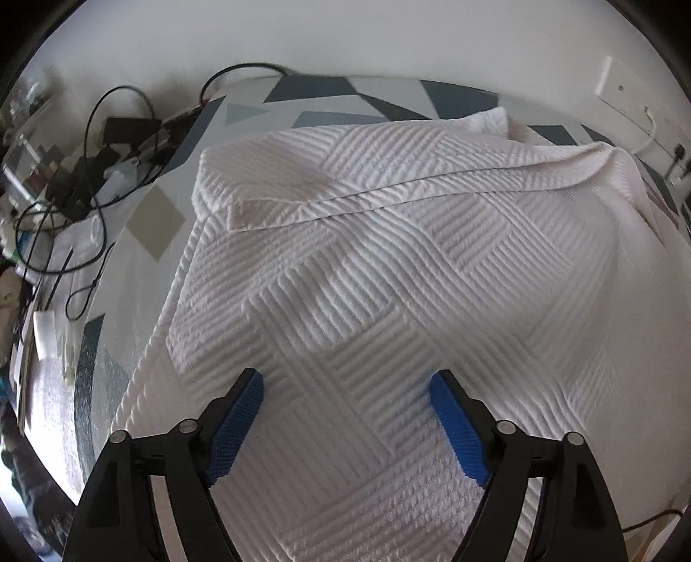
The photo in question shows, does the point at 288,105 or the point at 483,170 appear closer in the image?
the point at 483,170

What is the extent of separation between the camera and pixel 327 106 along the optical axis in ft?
0.74

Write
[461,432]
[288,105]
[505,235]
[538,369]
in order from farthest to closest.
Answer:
1. [288,105]
2. [505,235]
3. [538,369]
4. [461,432]

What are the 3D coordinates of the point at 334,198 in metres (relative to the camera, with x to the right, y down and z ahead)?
(-0.006, -0.058, 0.146)

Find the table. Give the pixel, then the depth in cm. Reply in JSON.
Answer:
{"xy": [143, 220], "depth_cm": 17.7}

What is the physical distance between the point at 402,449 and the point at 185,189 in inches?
9.58

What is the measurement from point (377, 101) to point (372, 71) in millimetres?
97

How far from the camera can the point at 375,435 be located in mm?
101

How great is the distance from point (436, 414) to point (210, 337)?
0.363 feet

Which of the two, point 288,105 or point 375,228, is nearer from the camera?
point 375,228

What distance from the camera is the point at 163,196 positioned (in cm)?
18.5

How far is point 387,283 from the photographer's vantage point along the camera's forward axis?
12.6cm

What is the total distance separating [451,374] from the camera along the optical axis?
10.0cm

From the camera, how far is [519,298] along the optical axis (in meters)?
0.12

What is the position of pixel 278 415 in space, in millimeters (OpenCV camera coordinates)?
(-29, 51, 107)

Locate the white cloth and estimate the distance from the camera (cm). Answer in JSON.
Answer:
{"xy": [388, 268], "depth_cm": 12.9}

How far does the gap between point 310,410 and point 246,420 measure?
28 millimetres

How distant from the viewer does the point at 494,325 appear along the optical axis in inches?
4.52

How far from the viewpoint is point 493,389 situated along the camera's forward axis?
0.10 metres
